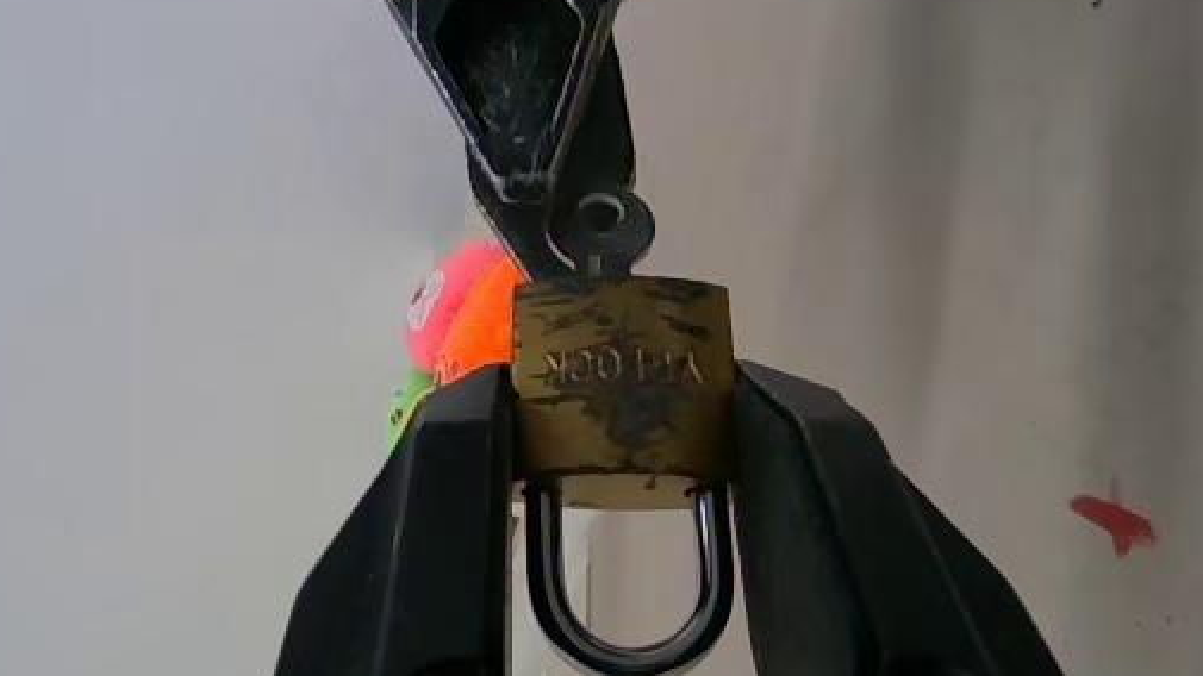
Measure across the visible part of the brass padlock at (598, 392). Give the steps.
Real size ≈ 2.2 cm
Edge pixels: (518, 392), (732, 392)
Apparent size = 732 - 518 = 214 px
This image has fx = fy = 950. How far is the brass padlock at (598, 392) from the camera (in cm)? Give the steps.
Distance from the camera = focal length × real size / apparent size = 950 × 2.2 / 214 = 9.8 cm
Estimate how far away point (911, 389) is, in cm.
19.9
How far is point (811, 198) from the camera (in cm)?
25.8
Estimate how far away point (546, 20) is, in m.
0.096
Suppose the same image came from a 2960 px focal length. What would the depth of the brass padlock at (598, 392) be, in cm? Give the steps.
Distance from the camera = focal length × real size / apparent size = 2960 × 2.2 / 214 = 30.4 cm
